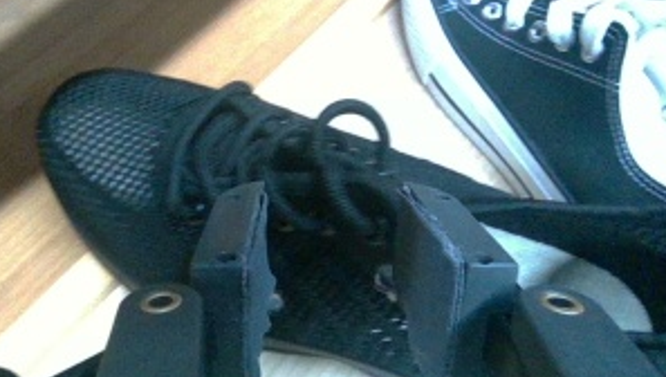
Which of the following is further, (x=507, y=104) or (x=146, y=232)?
(x=507, y=104)

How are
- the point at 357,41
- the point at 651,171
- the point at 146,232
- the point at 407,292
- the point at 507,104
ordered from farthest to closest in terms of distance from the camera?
the point at 357,41 → the point at 507,104 → the point at 651,171 → the point at 146,232 → the point at 407,292

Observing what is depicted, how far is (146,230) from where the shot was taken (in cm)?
18.3

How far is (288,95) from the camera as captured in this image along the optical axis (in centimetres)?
28.3

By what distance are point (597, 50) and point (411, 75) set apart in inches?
4.09

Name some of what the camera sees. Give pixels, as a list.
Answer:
- black mesh lace-up shoe (115, 151)

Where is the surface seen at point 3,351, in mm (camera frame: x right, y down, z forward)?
(-148, 73, 201)

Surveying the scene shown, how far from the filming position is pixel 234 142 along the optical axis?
175mm

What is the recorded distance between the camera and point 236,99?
0.604 feet

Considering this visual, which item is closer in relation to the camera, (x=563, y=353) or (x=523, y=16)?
(x=563, y=353)

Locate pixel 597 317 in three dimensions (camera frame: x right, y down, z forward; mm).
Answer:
(37, 18, 71)

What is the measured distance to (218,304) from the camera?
0.076 m

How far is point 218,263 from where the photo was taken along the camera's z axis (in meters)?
0.075

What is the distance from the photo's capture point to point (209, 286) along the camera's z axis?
2.95 inches

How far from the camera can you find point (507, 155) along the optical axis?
0.259 metres

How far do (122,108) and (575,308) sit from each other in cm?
17.9

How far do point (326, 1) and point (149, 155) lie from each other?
0.621 feet

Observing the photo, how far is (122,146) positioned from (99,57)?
0.134 m
